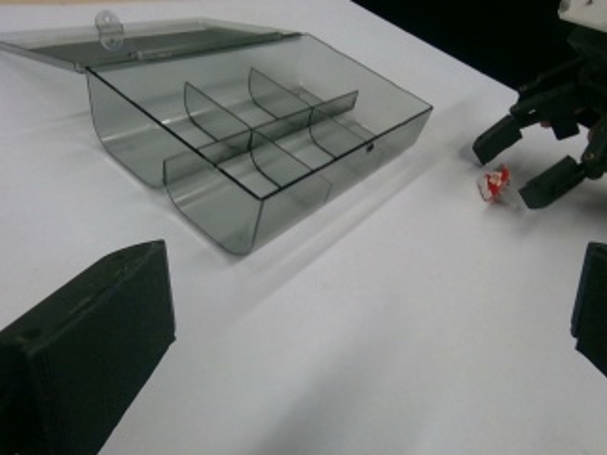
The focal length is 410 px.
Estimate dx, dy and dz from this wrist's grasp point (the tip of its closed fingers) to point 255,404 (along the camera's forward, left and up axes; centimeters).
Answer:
(4.7, 3.7, -6.0)

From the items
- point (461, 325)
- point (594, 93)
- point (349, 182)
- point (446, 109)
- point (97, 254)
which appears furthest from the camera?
point (446, 109)

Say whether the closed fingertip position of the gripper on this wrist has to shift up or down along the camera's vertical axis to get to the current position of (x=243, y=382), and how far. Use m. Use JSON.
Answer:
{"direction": "down", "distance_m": 0.054}

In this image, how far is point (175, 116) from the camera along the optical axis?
27.3cm

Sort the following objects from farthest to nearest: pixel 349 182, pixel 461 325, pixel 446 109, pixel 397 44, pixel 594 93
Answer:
pixel 397 44 > pixel 446 109 > pixel 594 93 > pixel 349 182 > pixel 461 325

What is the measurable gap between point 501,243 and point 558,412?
0.116m

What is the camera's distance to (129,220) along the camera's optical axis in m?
0.208

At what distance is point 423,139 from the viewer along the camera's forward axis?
1.148 ft

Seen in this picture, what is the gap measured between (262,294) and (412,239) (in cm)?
10.5

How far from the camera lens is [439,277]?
0.765 ft

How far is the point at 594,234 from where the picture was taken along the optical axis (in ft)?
1.024

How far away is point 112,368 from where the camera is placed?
7.0 cm

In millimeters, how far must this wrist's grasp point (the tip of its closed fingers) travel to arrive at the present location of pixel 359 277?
108

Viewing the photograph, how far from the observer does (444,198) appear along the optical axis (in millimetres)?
293

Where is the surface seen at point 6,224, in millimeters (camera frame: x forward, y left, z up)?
(191, 130, 1)

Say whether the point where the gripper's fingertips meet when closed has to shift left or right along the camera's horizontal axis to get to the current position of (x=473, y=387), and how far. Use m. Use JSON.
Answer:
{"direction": "right", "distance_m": 0.061}

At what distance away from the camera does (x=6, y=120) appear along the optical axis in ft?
0.781

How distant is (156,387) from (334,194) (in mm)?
144

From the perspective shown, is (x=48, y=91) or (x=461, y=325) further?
(x=48, y=91)

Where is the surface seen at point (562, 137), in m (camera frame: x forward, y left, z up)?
(0.341, -0.226, 0.079)

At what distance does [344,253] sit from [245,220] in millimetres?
66

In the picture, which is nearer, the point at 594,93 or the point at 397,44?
the point at 594,93

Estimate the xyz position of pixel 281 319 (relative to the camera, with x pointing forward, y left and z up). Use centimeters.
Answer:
(18.9, 1.0, -4.2)

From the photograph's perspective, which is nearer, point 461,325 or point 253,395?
point 253,395

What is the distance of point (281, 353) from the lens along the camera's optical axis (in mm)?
177

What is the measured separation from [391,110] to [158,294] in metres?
0.268

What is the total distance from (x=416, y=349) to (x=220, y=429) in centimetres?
9.6
